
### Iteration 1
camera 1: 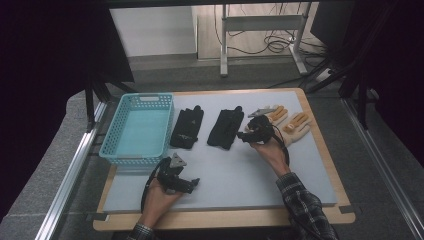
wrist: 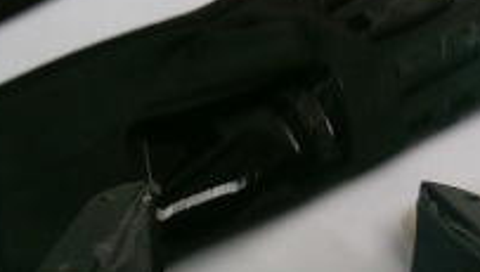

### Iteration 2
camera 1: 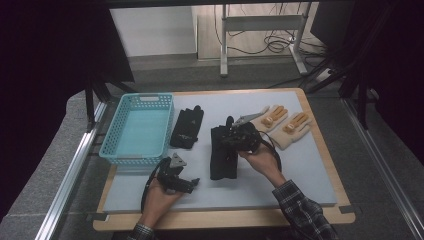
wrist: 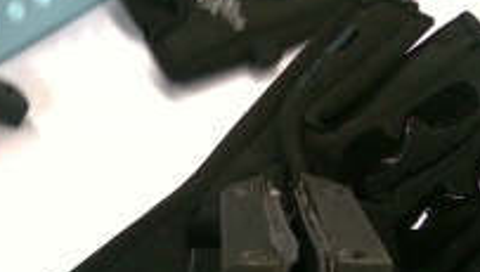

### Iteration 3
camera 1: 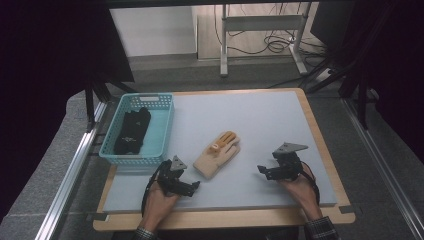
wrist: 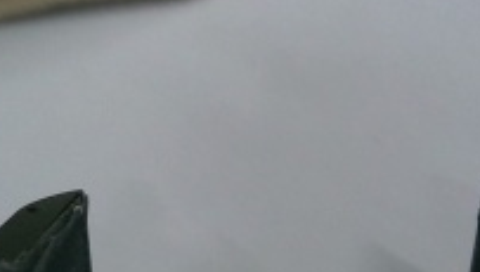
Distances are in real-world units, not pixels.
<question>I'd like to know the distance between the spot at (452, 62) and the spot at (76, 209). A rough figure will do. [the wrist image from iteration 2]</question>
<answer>16 cm</answer>
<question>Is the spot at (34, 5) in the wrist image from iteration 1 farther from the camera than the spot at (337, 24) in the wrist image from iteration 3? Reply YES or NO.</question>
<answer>YES</answer>
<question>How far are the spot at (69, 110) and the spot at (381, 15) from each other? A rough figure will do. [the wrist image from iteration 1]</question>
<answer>12 cm</answer>
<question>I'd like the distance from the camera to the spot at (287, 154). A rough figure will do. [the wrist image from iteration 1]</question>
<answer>16 cm</answer>
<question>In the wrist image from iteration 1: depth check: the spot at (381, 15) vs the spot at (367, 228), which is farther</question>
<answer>The spot at (381, 15)</answer>
